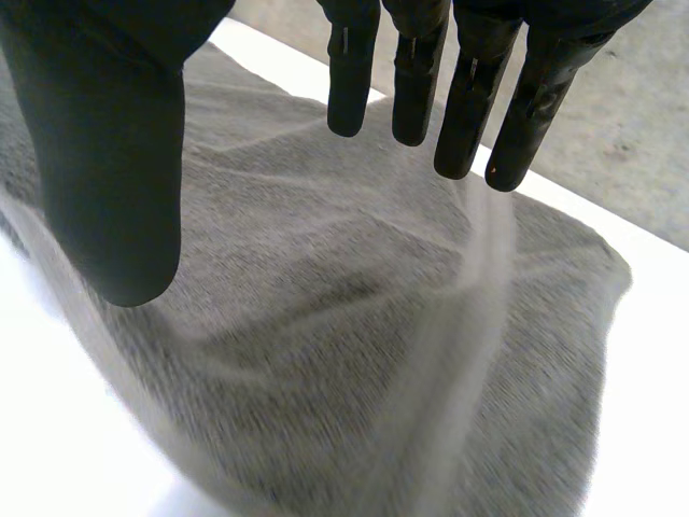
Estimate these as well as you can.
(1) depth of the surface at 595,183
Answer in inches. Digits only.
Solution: 22.4
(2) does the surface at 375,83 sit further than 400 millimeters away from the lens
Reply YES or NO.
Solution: YES
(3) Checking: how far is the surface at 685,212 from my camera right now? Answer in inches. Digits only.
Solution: 20.4
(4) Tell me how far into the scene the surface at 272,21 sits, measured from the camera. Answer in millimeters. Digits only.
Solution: 814
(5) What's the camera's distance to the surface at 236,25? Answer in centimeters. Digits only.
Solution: 83.1
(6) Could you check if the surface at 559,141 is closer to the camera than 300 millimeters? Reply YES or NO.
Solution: NO
